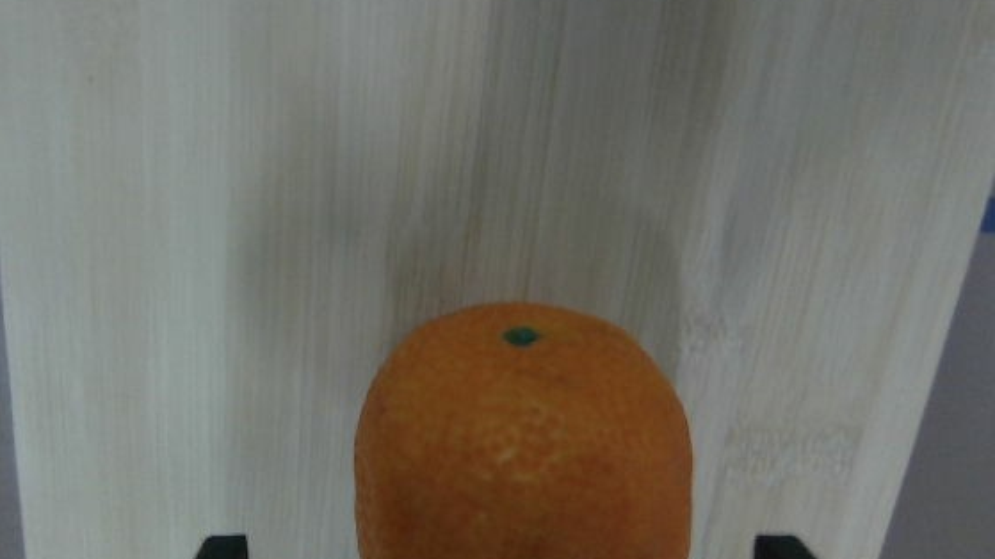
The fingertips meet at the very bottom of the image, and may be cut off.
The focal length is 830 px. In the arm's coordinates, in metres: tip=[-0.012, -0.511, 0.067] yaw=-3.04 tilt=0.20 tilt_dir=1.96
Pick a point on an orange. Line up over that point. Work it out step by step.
Orange: pixel (522, 440)
Where the gripper would land: (494, 557)
Offset right in the picture ≈ 0.005 m
Offset up in the picture ≈ 0.027 m
Picture right, in the arm's axes = (cos(yaw), sin(yaw)) = (cos(-3.04), sin(-3.04)) = (-0.995, -0.101)
Picture up, in the arm's axes = (-sin(yaw), cos(yaw)) = (0.101, -0.995)
Move = offset right * picture right + offset up * picture up = 0.005 * (-0.995, -0.101) + 0.027 * (0.101, -0.995) = (-0.002, -0.027) m
New position = tip + move = (-0.012, -0.511) + (-0.002, -0.027) = (-0.014, -0.538) m
Length of the move = sqrt((-0.002)^2 + (-0.027)^2) = 0.027 m
Lined up already (within 0.02 m)? 0.027 >= 0.02, so no
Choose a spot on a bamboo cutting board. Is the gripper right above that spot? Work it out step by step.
Bamboo cutting board: pixel (328, 89)
Where the gripper would land: (494, 557)
Offset right in the picture ≈ -0.031 m
Offset up in the picture ≈ 0.085 m
Picture right, in the arm's axes = (cos(yaw), sin(yaw)) = (cos(-3.04), sin(-3.04)) = (-0.995, -0.101)
Picture up, in the arm's axes = (-sin(yaw), cos(yaw)) = (0.101, -0.995)
Move = offset right * picture right + offset up * picture up = -0.031 * (-0.995, -0.101) + 0.085 * (0.101, -0.995) = (0.039, -0.081) m
New position = tip + move = (-0.012, -0.511) + (0.039, -0.081) = (0.027, -0.592) m
Length of the move = sqrt(0.039^2 + (-0.081)^2) = 0.090 m
Lined up (within 0.02 m)? 0.090 >= 0.02, so no
